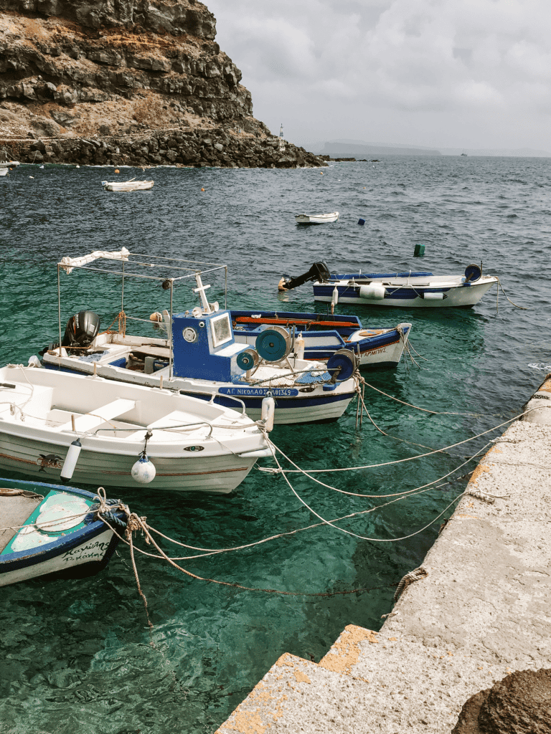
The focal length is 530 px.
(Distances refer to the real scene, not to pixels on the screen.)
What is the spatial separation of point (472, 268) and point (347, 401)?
543 inches

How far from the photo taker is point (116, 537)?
26.6 feet

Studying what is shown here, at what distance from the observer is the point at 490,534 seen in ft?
22.4

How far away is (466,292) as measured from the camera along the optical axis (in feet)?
79.2

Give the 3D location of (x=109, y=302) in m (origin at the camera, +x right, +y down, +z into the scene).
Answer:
(-7.24, -2.80, 23.09)

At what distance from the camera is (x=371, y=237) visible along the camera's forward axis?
4234cm

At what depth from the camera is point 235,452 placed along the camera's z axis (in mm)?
9578

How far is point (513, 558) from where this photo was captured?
6.37m

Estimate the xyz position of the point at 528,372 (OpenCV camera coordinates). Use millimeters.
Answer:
(8543, 182, 17906)

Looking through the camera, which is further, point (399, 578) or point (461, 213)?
point (461, 213)

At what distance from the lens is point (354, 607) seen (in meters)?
7.75

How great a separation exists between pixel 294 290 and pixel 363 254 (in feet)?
38.0

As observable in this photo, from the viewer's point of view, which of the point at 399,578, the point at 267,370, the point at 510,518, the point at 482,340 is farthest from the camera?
the point at 482,340

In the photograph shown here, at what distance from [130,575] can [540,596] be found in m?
5.76

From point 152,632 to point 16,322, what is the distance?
15801mm

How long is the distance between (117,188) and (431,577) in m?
63.3

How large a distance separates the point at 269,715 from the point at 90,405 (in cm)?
880

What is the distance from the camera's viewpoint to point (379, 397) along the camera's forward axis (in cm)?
1569

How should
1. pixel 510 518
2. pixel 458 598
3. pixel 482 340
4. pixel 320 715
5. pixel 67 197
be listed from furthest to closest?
pixel 67 197
pixel 482 340
pixel 510 518
pixel 458 598
pixel 320 715

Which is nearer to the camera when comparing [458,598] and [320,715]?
[320,715]

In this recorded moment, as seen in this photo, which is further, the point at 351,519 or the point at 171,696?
the point at 351,519

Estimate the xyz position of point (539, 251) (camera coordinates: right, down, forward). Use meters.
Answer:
(19.09, -8.39, 38.38)

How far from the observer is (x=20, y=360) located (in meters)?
16.5
